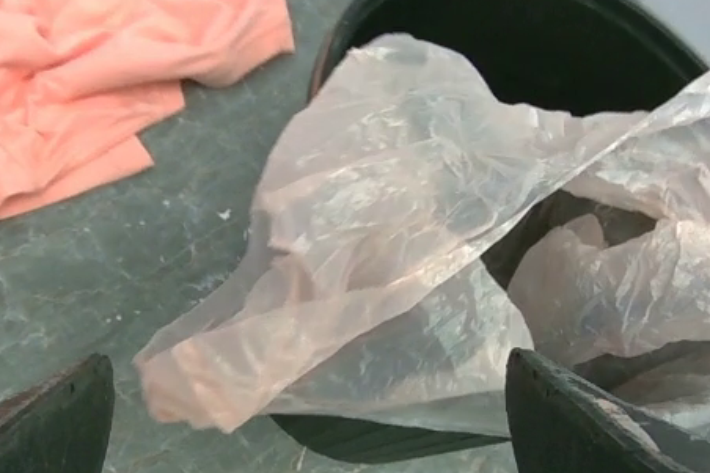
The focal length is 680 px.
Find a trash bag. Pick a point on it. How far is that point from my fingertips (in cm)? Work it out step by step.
Where the fingertips would meet: at (306, 365), depth ~ 14.9 cm
Trash bag: at (362, 324), depth ~ 22.3 cm
Forward = object depth - fingertip depth = 22.3 - 14.9 = 7.4 cm
Right of the fingertips ~ 1.7 cm
Down from the fingertips ~ -0.4 cm
Total distance = sqrt(forward**2 + right**2 + down**2) = sqrt(7.4**2 + 1.7**2 + (-0.4)**2) = 7.6 cm
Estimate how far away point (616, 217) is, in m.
0.324
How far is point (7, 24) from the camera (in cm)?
48.2
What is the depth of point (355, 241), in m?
0.208
